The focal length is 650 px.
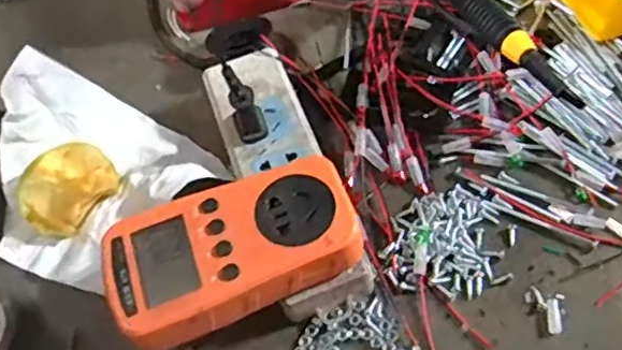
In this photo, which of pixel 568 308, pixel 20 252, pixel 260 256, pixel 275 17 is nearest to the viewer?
pixel 260 256

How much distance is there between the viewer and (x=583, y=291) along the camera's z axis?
14.44 inches

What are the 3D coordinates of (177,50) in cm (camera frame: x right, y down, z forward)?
(-10.0, -9.4, 49.8)

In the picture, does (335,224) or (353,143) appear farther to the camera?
(353,143)

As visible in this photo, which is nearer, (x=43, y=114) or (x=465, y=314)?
(x=465, y=314)

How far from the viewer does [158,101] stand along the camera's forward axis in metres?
0.474

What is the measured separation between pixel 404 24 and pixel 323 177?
0.188 meters

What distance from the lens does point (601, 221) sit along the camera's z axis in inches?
15.18

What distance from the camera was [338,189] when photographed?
0.342 meters

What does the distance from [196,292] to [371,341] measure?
106 mm

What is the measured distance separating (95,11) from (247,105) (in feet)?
0.646

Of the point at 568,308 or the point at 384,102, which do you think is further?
the point at 384,102

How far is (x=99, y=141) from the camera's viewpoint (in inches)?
17.68

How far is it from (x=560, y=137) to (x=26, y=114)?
0.347 metres

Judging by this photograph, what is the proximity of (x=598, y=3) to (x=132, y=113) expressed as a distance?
33.2 centimetres

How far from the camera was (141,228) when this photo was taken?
347 mm

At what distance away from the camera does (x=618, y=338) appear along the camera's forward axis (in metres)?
0.348

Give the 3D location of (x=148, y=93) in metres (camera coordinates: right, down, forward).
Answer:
(-0.116, -0.059, 0.480)

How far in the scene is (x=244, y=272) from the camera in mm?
326

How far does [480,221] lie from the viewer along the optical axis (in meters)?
0.397

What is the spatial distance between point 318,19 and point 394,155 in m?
0.152

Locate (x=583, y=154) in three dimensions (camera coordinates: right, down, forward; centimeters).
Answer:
(17.8, -1.4, 41.1)

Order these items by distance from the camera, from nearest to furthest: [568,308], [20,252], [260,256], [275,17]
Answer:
1. [260,256]
2. [568,308]
3. [20,252]
4. [275,17]
